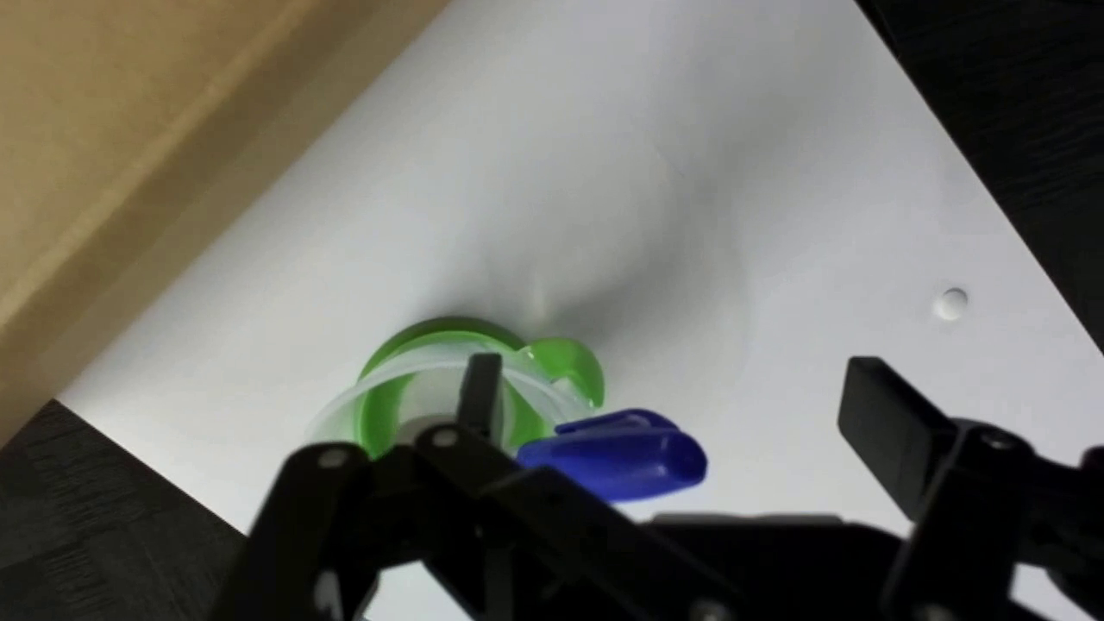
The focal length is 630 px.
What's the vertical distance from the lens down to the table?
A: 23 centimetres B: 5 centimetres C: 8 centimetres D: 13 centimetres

A

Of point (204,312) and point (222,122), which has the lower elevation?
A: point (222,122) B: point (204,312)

B

